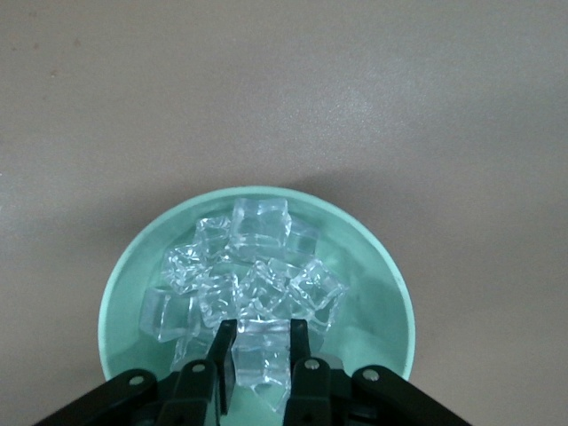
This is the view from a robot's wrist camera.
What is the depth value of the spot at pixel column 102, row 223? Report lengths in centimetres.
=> Its depth is about 19.1 centimetres.
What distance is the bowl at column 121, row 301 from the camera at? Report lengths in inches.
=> 5.9 inches from the camera.
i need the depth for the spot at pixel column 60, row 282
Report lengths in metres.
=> That's 0.196 metres.
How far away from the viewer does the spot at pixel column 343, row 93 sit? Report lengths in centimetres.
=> Estimated at 18.2 centimetres.
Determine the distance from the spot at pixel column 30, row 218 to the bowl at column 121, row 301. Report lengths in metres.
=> Roughly 0.089 metres.
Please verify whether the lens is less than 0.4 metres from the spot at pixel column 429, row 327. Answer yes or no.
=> Yes
